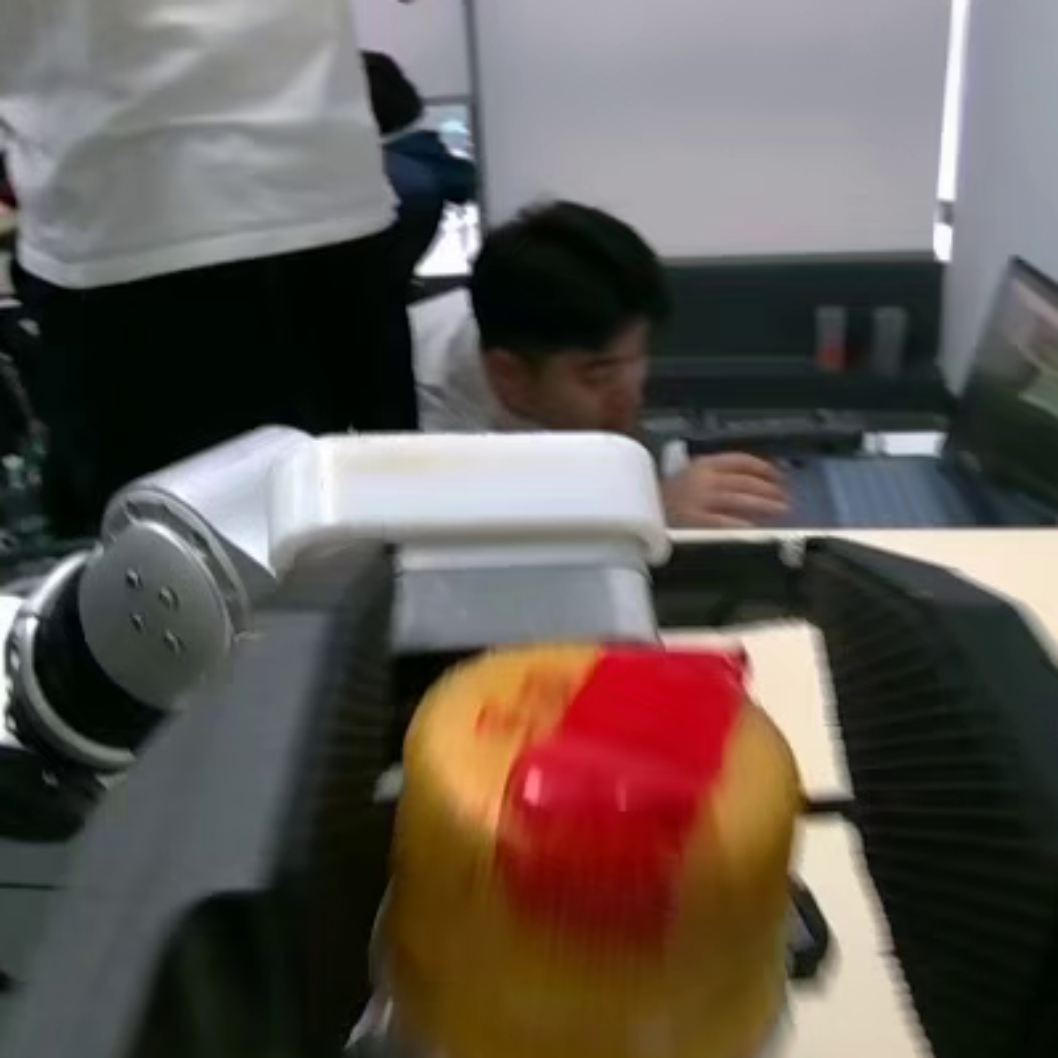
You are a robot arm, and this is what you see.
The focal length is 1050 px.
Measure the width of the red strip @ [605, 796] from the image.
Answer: Somewhere near 1.3 centimetres.
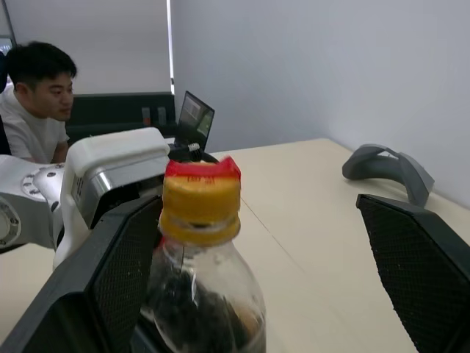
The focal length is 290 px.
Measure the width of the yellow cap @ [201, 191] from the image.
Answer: Somewhere near 2.6 centimetres.
